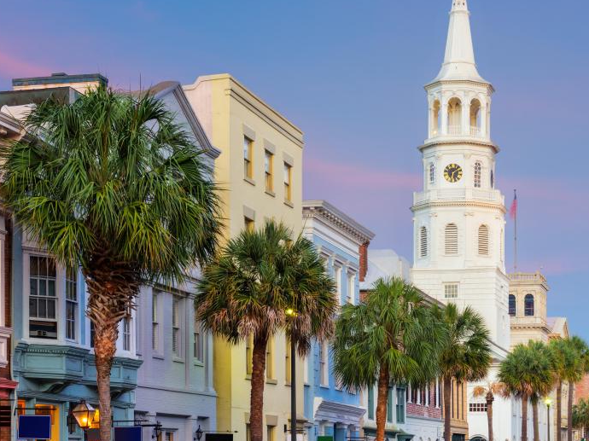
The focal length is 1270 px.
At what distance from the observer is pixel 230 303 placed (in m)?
36.8

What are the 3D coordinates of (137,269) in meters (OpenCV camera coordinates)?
(-3.67, 1.16, 29.95)

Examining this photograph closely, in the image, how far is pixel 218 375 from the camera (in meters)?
44.5

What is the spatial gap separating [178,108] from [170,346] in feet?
24.6

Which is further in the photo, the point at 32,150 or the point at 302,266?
the point at 302,266

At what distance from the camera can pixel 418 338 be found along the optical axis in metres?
50.6

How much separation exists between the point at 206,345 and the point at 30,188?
49.8 ft

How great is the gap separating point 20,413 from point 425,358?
23.3m

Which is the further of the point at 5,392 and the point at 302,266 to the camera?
the point at 302,266

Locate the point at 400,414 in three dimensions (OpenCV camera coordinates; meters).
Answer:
(5.87, 10.70, 69.98)

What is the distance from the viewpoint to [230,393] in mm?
44494

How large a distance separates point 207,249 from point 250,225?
15.5m

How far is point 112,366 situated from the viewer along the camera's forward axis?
3349 cm

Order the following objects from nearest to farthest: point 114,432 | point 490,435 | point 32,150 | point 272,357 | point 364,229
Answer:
point 32,150
point 114,432
point 272,357
point 364,229
point 490,435

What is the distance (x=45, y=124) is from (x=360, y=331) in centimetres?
2261

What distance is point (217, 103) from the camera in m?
44.6

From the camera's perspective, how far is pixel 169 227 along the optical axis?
29.4m

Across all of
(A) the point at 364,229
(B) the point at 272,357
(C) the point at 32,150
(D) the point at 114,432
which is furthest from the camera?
(A) the point at 364,229

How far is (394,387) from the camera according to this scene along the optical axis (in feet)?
227

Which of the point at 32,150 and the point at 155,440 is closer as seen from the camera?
the point at 32,150

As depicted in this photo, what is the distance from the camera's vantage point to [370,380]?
2014 inches

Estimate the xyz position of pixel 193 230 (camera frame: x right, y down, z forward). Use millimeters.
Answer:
(-2321, 236, 29311)

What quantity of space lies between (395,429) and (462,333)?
714 centimetres
